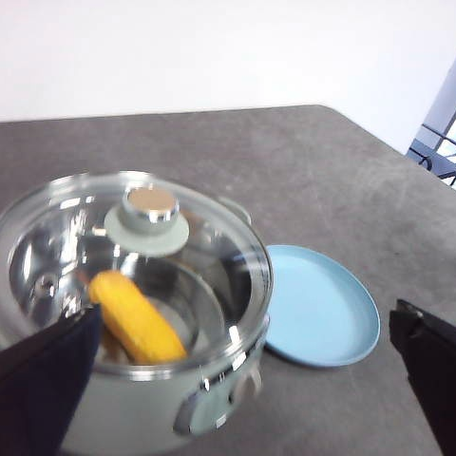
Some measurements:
Along the approach vector, what's the offset from the TCP to the yellow corn at <135, 318>?
Answer:
8.9 inches.
is the yellow corn at <135, 318> left of the jaws
True or false?
Answer:
True.
